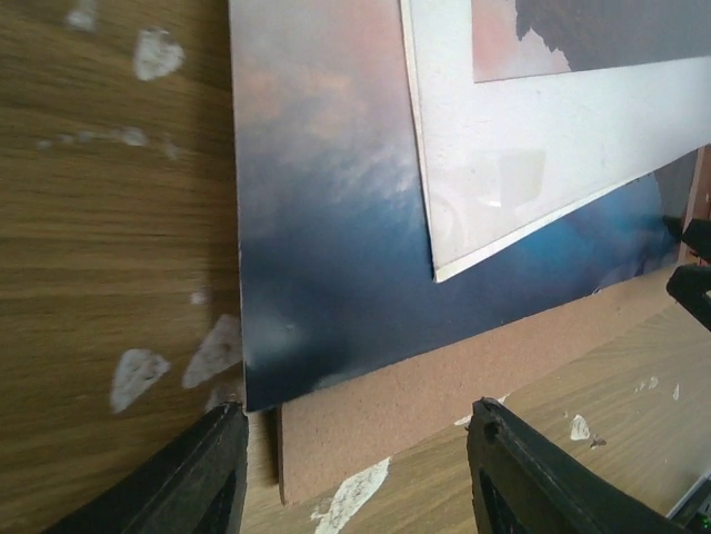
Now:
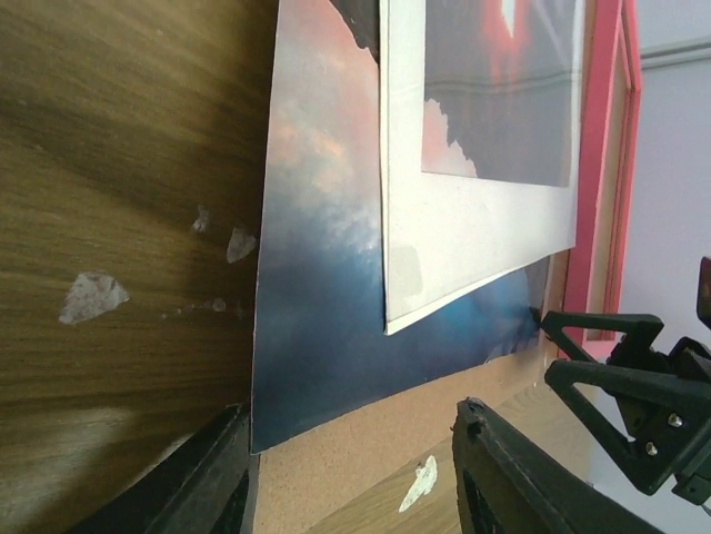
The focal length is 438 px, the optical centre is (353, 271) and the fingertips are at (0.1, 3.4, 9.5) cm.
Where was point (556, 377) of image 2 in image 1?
[681, 288]
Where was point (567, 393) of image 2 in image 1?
[696, 303]
